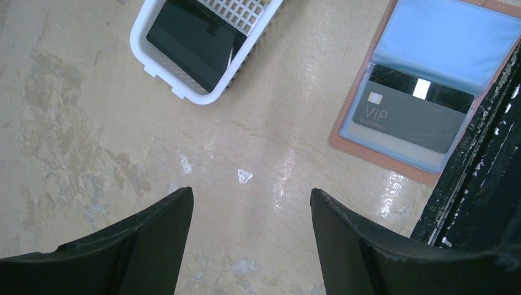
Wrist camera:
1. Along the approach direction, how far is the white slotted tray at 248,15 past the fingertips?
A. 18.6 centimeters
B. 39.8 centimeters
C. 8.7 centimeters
A
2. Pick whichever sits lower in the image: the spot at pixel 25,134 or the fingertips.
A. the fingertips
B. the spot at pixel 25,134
A
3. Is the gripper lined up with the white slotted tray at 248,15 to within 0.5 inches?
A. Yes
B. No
B
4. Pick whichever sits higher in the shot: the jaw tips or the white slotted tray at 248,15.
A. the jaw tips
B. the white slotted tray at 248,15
B
